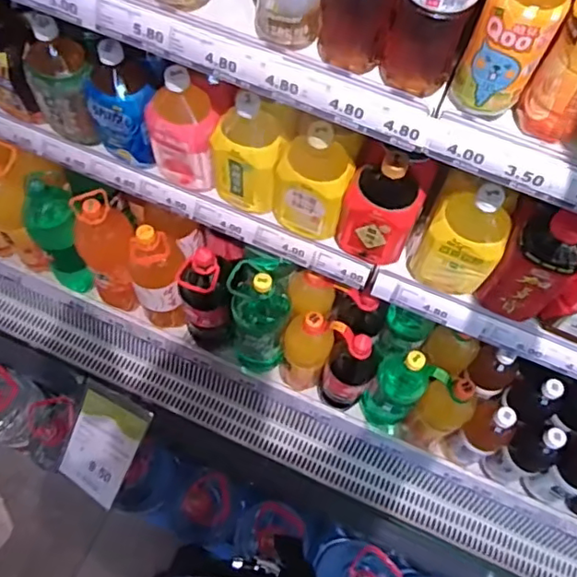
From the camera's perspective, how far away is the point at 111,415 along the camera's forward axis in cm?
111.0

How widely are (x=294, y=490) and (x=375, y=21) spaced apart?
1130 mm

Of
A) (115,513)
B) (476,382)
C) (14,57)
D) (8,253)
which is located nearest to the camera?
(14,57)

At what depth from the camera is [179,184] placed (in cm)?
86.6

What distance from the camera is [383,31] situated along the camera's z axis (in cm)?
52.8

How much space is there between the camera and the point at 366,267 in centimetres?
83.9

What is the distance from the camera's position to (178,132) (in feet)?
2.488

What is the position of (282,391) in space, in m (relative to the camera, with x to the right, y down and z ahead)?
(-0.012, 0.207, 1.159)

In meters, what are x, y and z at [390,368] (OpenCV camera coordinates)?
(0.182, 0.142, 1.028)

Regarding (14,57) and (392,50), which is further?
(14,57)

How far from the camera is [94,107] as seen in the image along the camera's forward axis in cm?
78.9

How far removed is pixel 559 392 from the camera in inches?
36.52

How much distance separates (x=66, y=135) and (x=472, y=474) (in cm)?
92.8

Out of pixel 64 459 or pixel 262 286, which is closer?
pixel 262 286

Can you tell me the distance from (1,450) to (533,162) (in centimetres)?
135.3

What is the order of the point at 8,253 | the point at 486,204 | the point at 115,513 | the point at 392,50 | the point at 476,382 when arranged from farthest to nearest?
the point at 115,513 → the point at 8,253 → the point at 476,382 → the point at 486,204 → the point at 392,50

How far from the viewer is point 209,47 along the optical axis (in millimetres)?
584

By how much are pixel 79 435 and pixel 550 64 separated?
102.1 cm

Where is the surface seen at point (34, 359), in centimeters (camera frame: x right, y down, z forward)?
(-59.7, 16.6, 135.5)

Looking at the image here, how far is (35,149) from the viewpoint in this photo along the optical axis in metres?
0.922

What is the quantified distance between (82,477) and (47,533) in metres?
0.308

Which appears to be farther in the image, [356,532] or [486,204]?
[356,532]

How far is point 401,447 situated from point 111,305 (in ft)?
2.140
